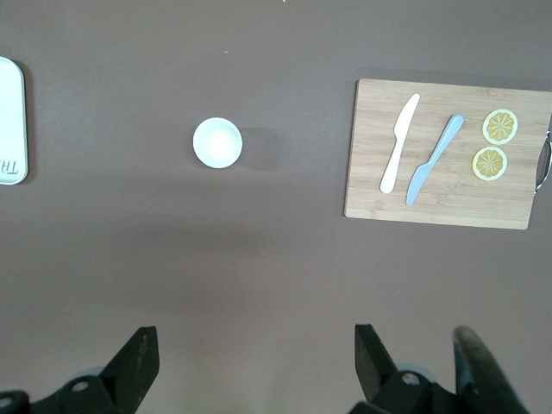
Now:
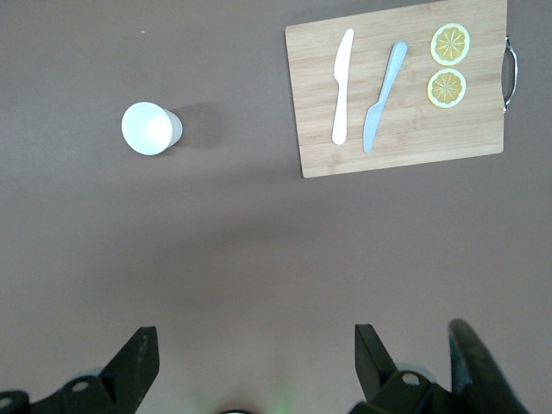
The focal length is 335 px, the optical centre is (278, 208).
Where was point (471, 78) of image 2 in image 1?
[512, 159]
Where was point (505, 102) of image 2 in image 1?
[537, 186]
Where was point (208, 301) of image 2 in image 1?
[224, 315]
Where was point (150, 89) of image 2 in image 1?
[220, 104]
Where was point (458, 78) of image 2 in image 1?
[501, 157]
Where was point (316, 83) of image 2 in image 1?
[376, 134]
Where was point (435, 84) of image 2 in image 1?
[480, 157]
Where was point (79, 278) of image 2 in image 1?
[101, 268]
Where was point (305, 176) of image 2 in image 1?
[347, 215]
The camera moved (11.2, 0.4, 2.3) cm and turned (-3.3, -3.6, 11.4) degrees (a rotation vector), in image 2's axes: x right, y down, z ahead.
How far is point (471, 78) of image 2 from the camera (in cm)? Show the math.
Match in image 1: (512, 159)
Lens distortion: small
Corrected for the turn = (512, 159) rotated by (3.3, 3.6, -11.4) degrees = (531, 86)
Disparity in x = 531 − 471 = 60 px
Pixels from centre = 531 − 278 = 253 px
Depth = (focal length × move right − pixels from centre × move ahead) / disparity = (335 × 11.2 − 253 × 2.3) / 60 = (3752 − 581.9) / 60 = 3170.1 / 60 = 52.8 cm
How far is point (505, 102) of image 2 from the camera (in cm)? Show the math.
Match in image 1: (537, 186)
Lens distortion: small
Corrected for the turn = (537, 186) rotated by (3.3, 3.6, -11.4) degrees = (563, 109)
Disparity in x = 563 − 505 = 58 px
Pixels from centre = 563 − 278 = 285 px
Depth = (focal length × move right − pixels from centre × move ahead) / disparity = (335 × 11.2 − 285 × 2.3) / 58 = (3752 − 655.5) / 58 = 3096.5 / 58 = 53.4 cm
